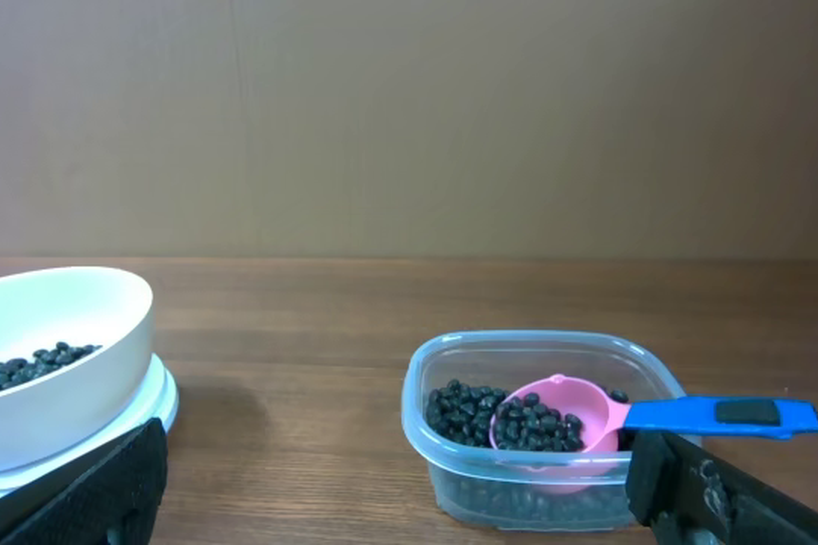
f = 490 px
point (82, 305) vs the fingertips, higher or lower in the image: higher
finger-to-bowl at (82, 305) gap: 38 cm
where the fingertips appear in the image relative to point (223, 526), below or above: above
